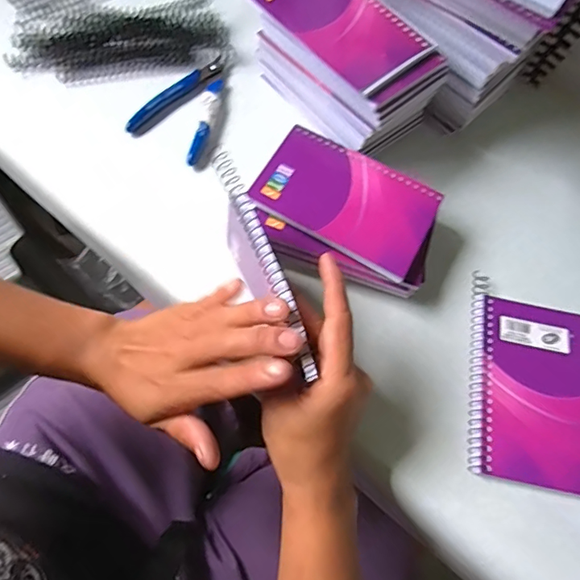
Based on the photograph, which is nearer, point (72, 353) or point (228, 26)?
point (72, 353)

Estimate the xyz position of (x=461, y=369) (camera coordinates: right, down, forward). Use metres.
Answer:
(0.123, 0.057, 0.360)

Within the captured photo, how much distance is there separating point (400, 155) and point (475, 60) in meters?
0.092

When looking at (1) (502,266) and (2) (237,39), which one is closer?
(1) (502,266)

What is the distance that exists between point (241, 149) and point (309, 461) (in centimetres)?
26.8

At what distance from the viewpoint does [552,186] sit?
43.5cm

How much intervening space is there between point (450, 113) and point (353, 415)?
27.9 cm

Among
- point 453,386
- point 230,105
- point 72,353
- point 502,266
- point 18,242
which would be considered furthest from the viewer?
point 18,242

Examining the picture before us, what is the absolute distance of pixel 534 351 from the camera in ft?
1.204

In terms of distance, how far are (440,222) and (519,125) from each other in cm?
14.0

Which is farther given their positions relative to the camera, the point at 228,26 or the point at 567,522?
the point at 228,26

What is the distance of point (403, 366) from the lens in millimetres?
364

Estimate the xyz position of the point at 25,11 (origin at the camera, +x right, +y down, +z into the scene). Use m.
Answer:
(-0.255, -0.268, 0.452)

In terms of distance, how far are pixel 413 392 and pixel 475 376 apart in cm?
4.6

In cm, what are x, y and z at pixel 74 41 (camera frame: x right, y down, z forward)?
(-19.9, -23.0, 43.7)

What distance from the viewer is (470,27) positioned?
1.157 feet

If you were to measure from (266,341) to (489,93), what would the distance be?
303mm

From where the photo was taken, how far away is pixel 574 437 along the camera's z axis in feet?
1.123

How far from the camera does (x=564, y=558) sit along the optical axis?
326 millimetres

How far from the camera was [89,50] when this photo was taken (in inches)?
17.24

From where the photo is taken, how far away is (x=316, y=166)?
37.3 cm

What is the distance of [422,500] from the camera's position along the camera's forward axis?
1.090ft

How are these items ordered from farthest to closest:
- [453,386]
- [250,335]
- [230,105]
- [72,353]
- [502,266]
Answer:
1. [230,105]
2. [502,266]
3. [453,386]
4. [72,353]
5. [250,335]
